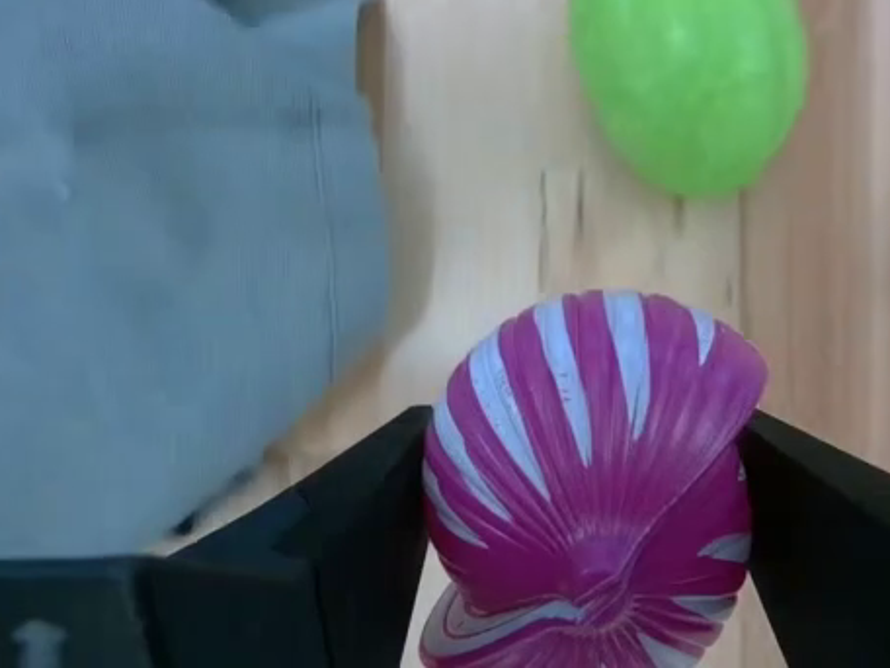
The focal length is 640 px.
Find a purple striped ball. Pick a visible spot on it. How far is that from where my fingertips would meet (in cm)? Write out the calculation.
Where the fingertips would meet: pixel (574, 433), depth ≈ 11.0 cm
Purple striped ball: pixel (590, 528), depth ≈ 7.0 cm
Forward = object depth − fingertip depth = 7.0 − 11.0 = -4.0 cm
Right of the fingertips ≈ -0.2 cm
Down from the fingertips ≈ 0.4 cm
Straight-line distance = √(forward² + right² + down²) = √((-4.0)² + (-0.2)² + 0.4²) = 4.0 cm
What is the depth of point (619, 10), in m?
0.129
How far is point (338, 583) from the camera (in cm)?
6.4
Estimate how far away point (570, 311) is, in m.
0.082
